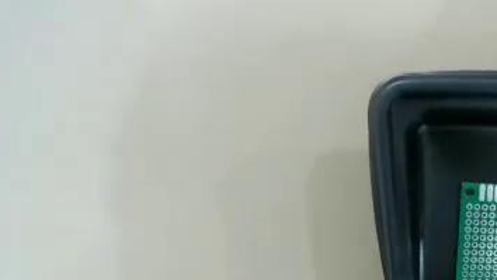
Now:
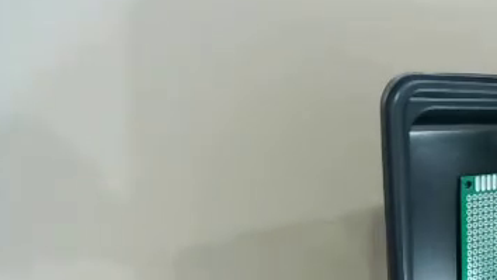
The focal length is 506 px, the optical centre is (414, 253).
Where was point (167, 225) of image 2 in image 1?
[46, 204]
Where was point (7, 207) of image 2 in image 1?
out of view
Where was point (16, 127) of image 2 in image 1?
out of view
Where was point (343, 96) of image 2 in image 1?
[227, 59]
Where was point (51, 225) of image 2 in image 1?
out of view
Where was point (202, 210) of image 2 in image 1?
[75, 191]
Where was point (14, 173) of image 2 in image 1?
out of view
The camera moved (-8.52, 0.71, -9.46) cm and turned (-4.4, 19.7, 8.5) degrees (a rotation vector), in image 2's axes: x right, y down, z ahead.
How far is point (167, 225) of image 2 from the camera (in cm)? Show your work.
Same point in image 1: (46, 204)
Lens distortion: too large to triangulate
Estimated depth ~ 19.5 cm
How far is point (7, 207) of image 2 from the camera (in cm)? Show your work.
Same point in image 1: out of view, so can't triangulate
Estimated depth ~ 16.2 cm
